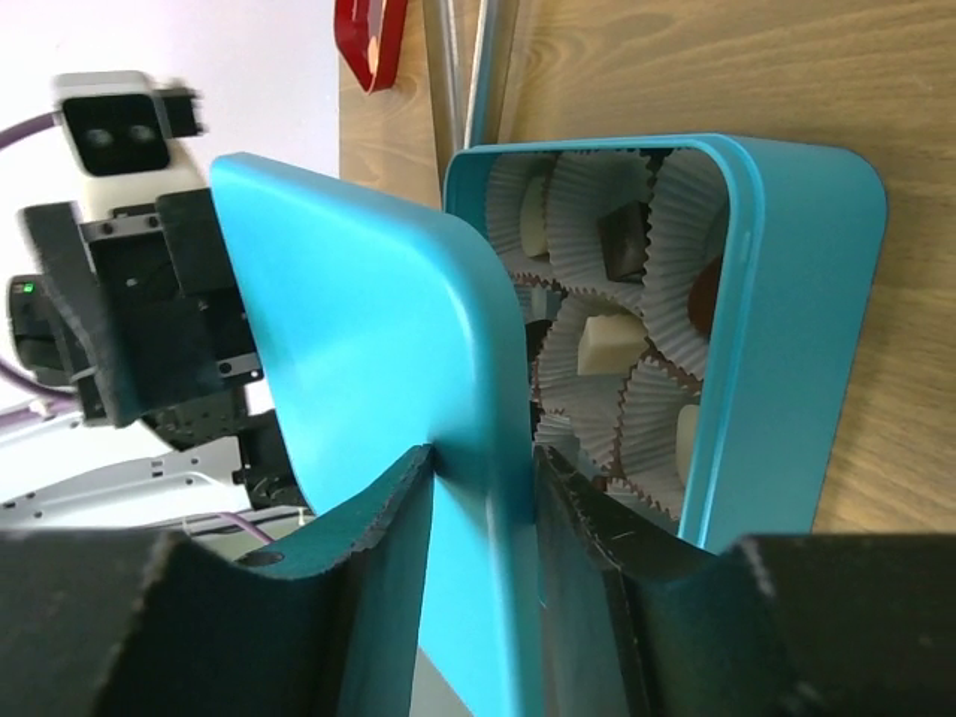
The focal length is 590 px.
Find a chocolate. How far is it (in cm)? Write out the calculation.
Location: (622, 230)
Edge pixels: (622, 206), (622, 281)
Size in the image = 281 - 206 = 75 px
Physical size: about 2.9 cm
Depth = focal length * physical size / size in the image = 590 * 2.9 / 75 = 22.8 cm
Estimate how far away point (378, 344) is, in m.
0.17
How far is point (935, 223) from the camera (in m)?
0.15
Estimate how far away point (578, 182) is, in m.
0.25
